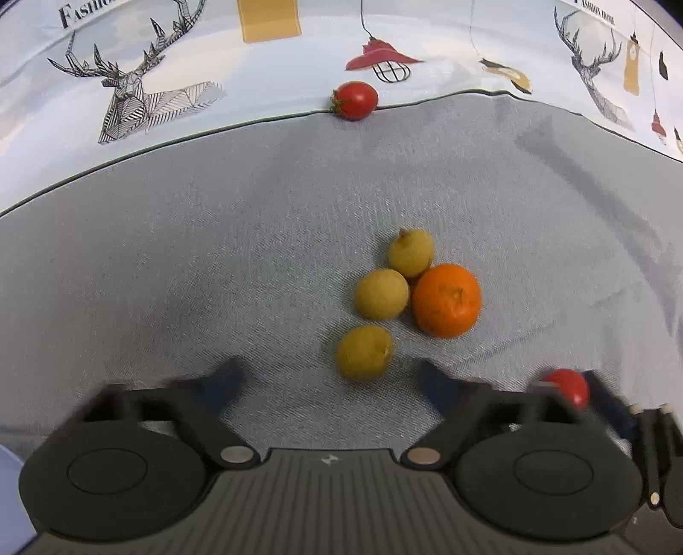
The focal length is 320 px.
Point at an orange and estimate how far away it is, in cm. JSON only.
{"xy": [447, 300], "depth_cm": 14.4}
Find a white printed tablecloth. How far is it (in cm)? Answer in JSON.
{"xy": [171, 77], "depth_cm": 22.7}
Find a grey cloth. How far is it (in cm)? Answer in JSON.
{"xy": [171, 265], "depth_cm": 16.6}
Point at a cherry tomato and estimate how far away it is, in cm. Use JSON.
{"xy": [354, 99], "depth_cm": 19.8}
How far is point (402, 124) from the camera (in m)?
0.211
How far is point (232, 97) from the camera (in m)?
0.219
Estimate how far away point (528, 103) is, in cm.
22.1
